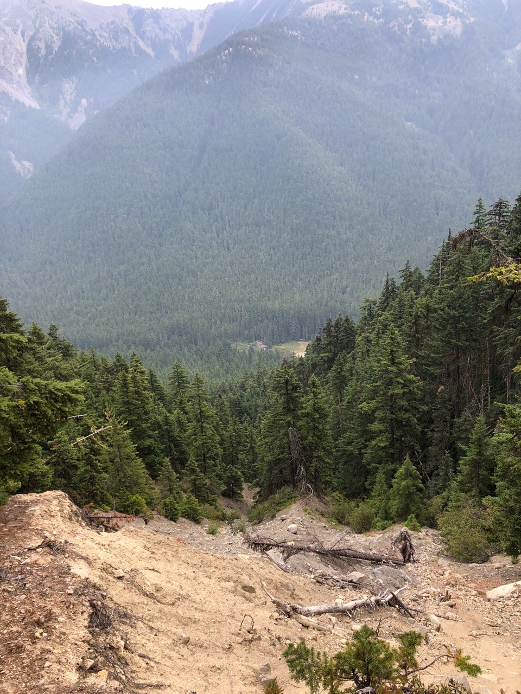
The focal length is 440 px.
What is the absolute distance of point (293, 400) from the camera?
30453 mm

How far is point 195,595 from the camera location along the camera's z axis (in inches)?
385

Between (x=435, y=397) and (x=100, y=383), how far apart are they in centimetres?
2996

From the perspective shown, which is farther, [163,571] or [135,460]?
[135,460]

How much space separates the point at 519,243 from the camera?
2323 cm

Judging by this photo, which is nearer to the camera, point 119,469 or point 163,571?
point 163,571

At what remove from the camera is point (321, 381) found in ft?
190

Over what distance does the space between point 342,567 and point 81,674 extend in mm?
9979

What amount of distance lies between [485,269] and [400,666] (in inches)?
1231

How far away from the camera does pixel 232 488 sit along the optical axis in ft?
145

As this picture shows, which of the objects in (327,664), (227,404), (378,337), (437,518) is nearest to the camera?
(327,664)

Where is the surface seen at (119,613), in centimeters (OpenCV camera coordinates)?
(-245, 463, 764)

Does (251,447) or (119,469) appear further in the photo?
(251,447)

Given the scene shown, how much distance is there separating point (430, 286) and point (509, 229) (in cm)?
862

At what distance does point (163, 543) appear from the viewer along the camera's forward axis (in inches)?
482

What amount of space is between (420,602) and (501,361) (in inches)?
933

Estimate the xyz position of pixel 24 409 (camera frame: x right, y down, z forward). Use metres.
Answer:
(-4.91, 1.29, 9.16)

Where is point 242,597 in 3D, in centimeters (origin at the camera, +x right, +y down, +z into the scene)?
(-43, 588, 1033)

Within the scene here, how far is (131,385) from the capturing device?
36906 mm

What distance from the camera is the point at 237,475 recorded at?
4372 cm

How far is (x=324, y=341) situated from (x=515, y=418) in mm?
48573

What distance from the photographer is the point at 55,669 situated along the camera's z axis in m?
5.68

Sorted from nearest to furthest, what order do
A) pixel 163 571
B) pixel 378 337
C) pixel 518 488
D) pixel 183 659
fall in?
pixel 183 659 < pixel 163 571 < pixel 518 488 < pixel 378 337
